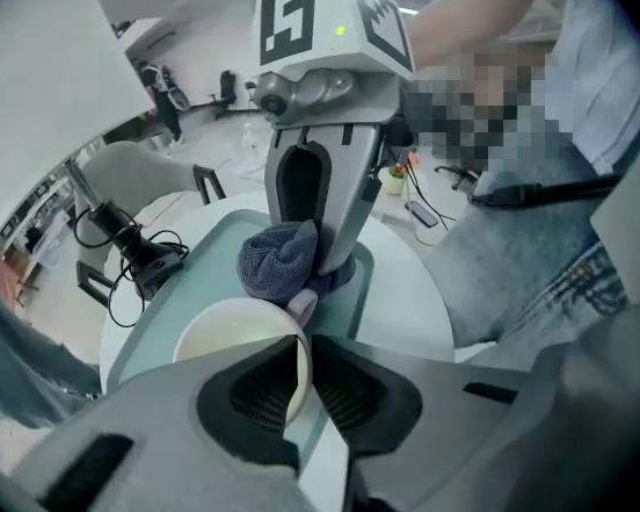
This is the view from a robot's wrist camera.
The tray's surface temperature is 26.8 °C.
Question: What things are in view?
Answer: A white cup, a dark grey-blue cloth, a pale green tray, a round white table, a chair, two grippers and people in jeans.

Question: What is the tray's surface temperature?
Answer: 26.8 °C

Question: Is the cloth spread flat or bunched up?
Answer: The cloth is bunched up.

Question: Which has more distance from the camera: the mug located at (223, 332) or point (295, 96)?
Answer: The mug located at (223, 332)

Question: At what distance from the camera does point (375, 138) appear (millimetres)?
Answer: 79 mm

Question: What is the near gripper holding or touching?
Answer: The rim of a white cup

